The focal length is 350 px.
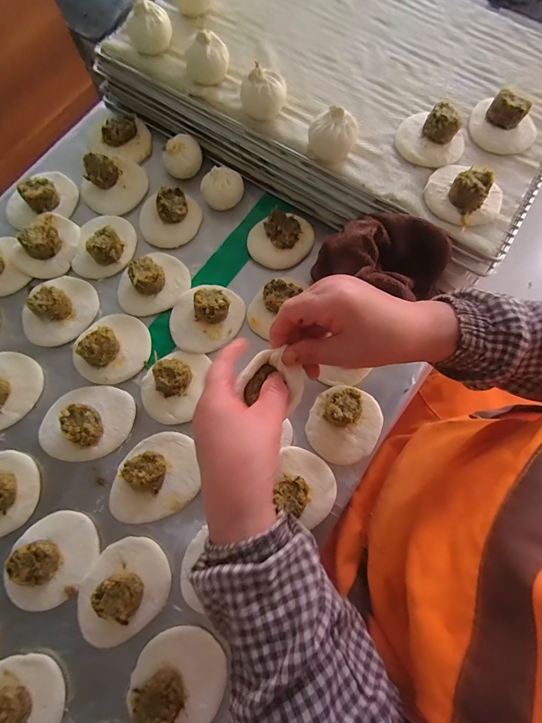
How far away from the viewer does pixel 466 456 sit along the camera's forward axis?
11.74 inches

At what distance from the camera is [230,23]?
0.507 metres

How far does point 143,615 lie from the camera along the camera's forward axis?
339 mm

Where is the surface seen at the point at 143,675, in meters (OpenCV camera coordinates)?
(-0.117, 0.288, 0.316)

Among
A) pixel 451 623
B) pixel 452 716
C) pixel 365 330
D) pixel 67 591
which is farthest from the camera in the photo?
pixel 67 591

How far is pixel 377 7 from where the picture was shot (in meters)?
0.523

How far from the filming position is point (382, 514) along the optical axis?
0.358 meters

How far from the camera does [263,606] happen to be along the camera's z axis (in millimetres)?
194

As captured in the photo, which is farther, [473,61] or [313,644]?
[473,61]

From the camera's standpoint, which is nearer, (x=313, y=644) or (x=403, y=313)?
(x=313, y=644)

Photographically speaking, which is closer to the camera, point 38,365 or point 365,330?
point 365,330

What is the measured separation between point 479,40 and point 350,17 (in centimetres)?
18.9

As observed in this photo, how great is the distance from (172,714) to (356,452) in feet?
0.940

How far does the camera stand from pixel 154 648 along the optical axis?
1.088ft

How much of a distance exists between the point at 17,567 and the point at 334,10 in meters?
0.803

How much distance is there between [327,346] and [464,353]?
0.347 ft

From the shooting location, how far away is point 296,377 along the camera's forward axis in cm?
28.7

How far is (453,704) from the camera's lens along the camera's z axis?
167 mm

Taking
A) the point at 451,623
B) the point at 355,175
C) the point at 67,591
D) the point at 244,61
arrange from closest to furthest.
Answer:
1. the point at 451,623
2. the point at 67,591
3. the point at 355,175
4. the point at 244,61

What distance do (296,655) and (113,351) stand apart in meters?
0.344

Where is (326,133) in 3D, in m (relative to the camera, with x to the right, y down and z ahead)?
(0.063, -0.258, 0.402)

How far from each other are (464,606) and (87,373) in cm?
41.4

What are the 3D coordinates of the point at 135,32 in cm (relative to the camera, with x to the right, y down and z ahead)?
(-17.6, -42.9, 46.8)
